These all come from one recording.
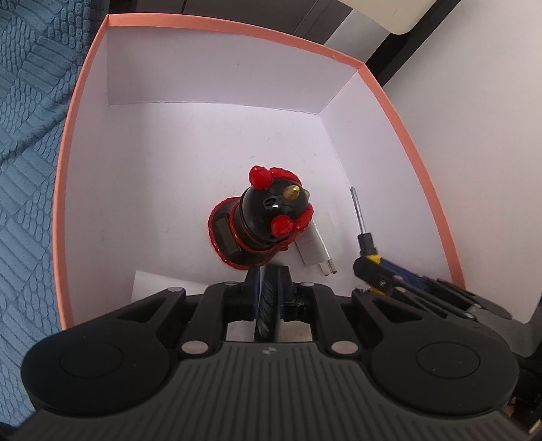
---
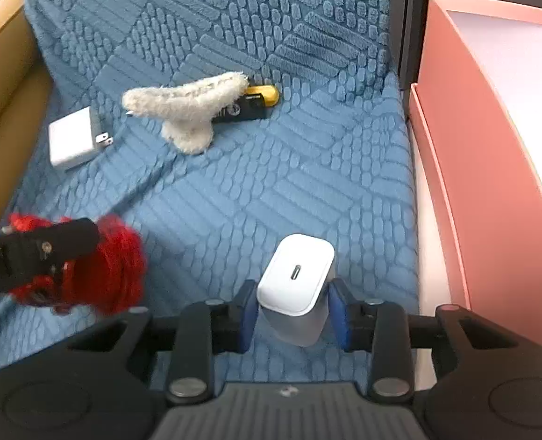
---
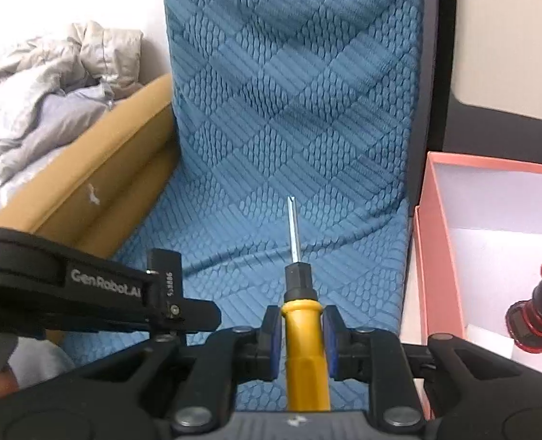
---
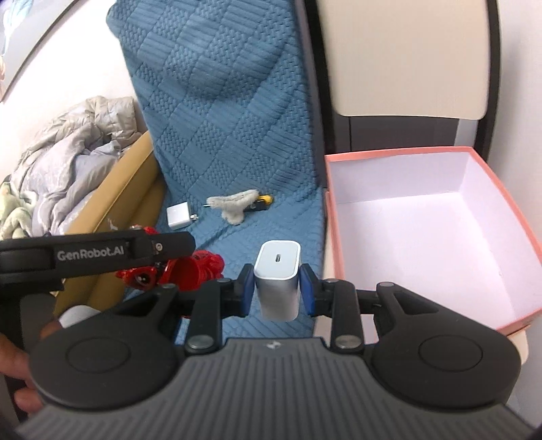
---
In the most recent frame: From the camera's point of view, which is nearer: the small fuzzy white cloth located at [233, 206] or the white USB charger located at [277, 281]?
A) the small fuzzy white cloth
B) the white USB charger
B)
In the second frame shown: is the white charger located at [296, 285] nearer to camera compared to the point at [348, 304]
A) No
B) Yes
A)
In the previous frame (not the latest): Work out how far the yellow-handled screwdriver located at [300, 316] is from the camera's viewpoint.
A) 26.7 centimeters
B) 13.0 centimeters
B)
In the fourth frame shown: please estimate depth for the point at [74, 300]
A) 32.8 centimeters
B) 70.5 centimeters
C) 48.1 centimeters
A)
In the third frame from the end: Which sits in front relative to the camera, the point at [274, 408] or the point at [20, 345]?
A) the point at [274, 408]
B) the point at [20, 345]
A)
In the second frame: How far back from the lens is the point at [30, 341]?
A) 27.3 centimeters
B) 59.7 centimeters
A)
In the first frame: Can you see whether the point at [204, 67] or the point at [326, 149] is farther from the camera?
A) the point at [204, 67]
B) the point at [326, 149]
B)
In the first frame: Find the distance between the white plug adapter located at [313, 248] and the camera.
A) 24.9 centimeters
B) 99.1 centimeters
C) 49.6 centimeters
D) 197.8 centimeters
A)
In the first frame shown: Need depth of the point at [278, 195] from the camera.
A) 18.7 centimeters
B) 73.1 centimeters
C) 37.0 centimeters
A)
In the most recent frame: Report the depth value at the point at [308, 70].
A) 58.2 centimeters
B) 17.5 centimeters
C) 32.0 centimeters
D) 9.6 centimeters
C)
